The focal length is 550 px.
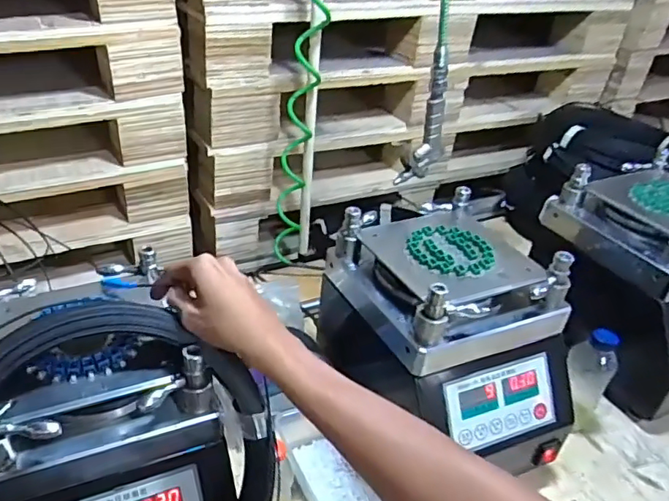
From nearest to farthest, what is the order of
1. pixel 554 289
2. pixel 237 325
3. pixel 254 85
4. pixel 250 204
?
pixel 237 325
pixel 554 289
pixel 254 85
pixel 250 204

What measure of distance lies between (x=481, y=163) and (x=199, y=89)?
786 mm

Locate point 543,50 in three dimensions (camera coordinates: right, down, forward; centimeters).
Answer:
(51.5, -50.7, 151.5)

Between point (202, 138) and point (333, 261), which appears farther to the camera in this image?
point (202, 138)

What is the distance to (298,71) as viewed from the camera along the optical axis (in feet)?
3.46

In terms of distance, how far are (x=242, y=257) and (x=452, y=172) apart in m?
0.57

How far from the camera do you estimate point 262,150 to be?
1.09 m

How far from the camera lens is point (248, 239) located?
116.4 centimetres

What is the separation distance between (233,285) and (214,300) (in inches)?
0.87

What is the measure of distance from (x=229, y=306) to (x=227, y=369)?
3.07 inches

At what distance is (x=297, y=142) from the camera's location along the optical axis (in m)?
1.05

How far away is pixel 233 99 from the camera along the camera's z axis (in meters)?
1.01

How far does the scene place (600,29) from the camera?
143.2 cm

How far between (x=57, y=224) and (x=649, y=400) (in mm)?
1013

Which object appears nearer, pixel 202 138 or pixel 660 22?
pixel 202 138

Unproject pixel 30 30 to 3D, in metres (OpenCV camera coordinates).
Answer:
(-0.469, -0.338, 0.807)

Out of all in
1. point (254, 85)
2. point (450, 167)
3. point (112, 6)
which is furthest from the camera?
point (450, 167)

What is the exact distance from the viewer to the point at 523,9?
4.068 feet

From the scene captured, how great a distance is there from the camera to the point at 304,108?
1035mm

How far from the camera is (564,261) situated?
0.67 meters

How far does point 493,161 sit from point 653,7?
508mm

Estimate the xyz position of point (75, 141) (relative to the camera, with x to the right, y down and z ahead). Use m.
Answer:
(-0.504, -0.211, 1.020)

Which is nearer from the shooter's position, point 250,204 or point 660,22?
point 250,204
